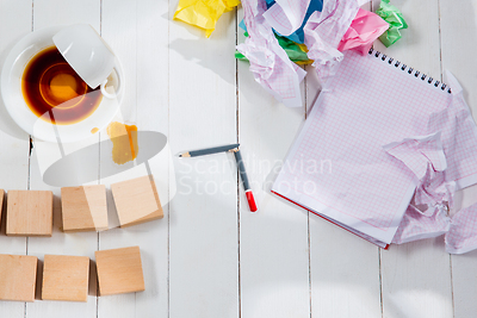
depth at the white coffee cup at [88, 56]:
69 centimeters.
